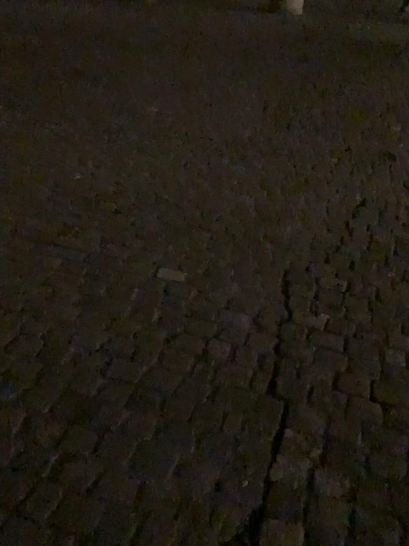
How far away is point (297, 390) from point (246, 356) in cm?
20

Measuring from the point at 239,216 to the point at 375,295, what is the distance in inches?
31.1

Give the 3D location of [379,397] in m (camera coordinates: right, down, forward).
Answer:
(0.49, 0.35, 2.12)

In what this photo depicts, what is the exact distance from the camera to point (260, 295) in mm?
2589

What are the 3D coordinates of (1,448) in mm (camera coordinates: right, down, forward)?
(-490, 422, 1748)

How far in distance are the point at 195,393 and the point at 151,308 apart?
468 mm

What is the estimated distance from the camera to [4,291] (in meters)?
2.41

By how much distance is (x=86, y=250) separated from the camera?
277 cm

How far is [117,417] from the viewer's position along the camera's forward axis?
190 centimetres

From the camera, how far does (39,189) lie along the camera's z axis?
10.8 feet

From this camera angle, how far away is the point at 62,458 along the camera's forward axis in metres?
1.74

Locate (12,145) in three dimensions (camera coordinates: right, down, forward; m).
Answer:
(-1.04, -0.69, 3.83)

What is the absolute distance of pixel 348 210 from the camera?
345cm

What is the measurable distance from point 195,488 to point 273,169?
246 cm

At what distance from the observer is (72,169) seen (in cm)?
359

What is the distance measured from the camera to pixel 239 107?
16.2ft
